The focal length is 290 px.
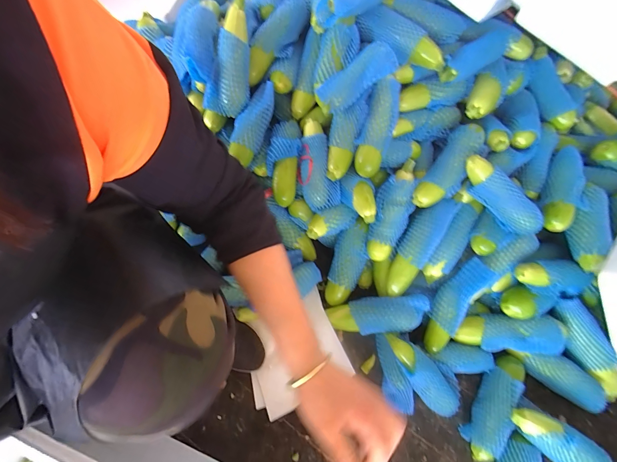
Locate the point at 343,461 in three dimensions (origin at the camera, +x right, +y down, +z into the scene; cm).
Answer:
(3.6, 23.2, 28.9)

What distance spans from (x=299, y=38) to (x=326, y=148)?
1.012 ft

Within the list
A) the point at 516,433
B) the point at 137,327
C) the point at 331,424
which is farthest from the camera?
the point at 516,433

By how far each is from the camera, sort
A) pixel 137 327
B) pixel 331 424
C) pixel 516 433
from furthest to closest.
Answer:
pixel 516 433 → pixel 331 424 → pixel 137 327

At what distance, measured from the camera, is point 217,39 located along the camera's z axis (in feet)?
2.063

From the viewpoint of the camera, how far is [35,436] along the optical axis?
375 millimetres

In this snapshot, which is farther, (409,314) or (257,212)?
(409,314)

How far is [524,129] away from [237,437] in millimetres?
947

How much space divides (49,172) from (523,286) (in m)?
0.808

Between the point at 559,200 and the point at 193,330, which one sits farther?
the point at 559,200

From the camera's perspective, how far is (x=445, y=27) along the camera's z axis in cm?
62.7

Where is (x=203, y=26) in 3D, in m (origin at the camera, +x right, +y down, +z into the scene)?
(-0.233, -0.451, 0.634)

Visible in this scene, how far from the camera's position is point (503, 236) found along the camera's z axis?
62.6 cm

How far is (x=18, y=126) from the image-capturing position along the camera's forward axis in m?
0.146

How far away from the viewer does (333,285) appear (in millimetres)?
709

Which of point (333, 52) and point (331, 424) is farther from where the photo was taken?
point (333, 52)

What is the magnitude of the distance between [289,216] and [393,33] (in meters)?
0.451

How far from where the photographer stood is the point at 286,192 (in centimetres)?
66.0

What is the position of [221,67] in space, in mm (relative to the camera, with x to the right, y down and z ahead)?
(-188, -353, 619)

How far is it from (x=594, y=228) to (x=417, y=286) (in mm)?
387

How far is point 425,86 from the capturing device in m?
0.642

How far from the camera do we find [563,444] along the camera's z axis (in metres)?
0.551
